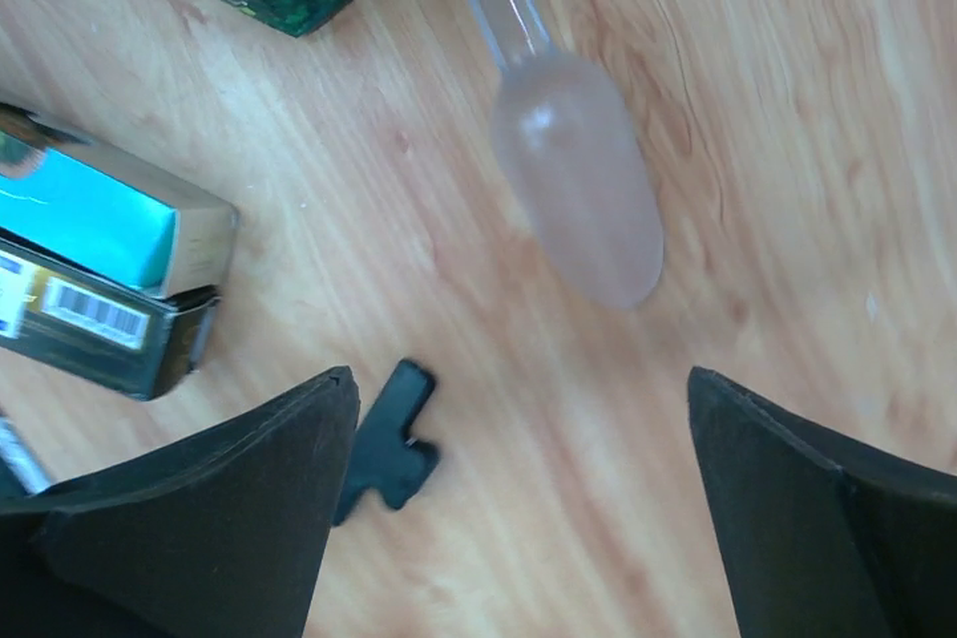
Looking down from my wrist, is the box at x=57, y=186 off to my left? yes
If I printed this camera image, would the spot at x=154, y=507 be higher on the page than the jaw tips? no
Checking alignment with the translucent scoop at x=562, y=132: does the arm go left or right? right
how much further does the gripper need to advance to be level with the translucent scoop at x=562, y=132 6.0 inches
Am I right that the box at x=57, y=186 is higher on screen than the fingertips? yes
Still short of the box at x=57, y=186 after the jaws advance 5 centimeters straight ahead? yes
